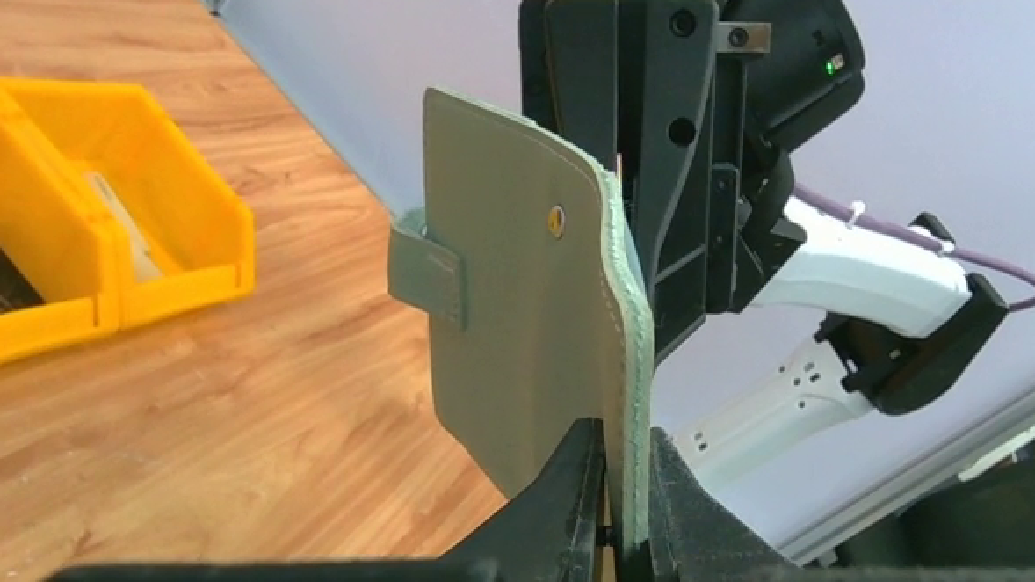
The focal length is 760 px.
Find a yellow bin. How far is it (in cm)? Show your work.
Location: (104, 130)
Edge pixels: (81, 82), (207, 304)
Size in the image = √((207 − 81)² + (304 − 82)²) = 255 px
Real size ≈ 18.5 cm
Distance = focal length × real size / size in the image = 760 × 18.5 / 255 = 55.1 cm
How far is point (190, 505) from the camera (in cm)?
50.0
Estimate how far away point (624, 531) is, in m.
0.096
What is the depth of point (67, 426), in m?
0.473
